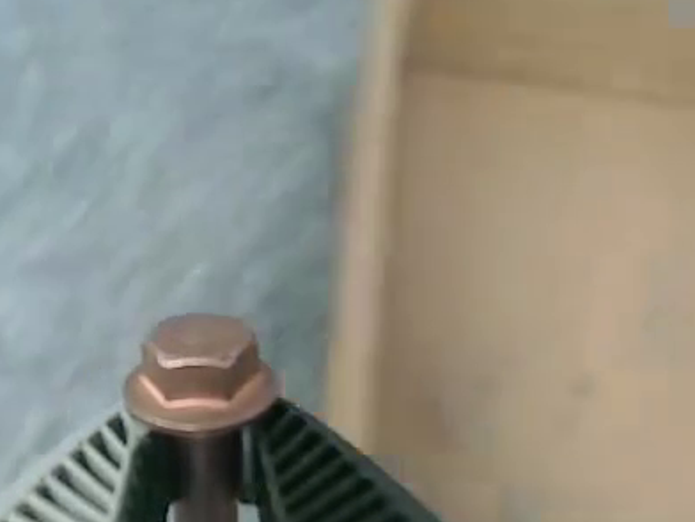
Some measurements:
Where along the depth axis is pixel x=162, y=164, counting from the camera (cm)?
21 centimeters.
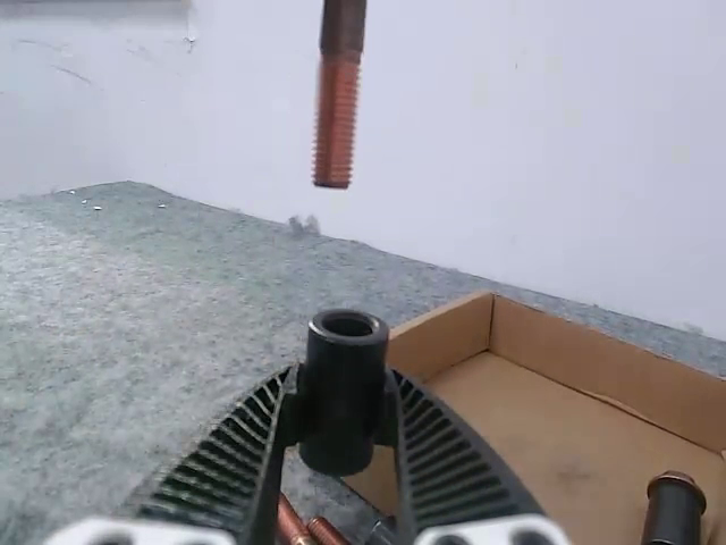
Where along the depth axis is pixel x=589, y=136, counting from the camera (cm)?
39 centimeters.
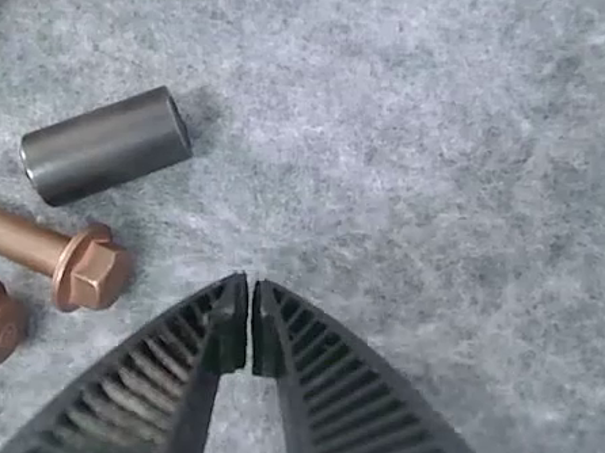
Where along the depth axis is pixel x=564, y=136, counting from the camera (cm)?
15 centimeters.
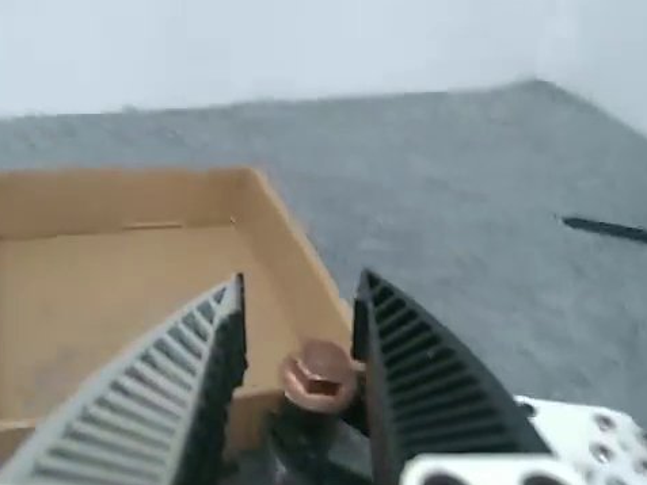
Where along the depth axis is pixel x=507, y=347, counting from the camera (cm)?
32 centimeters.
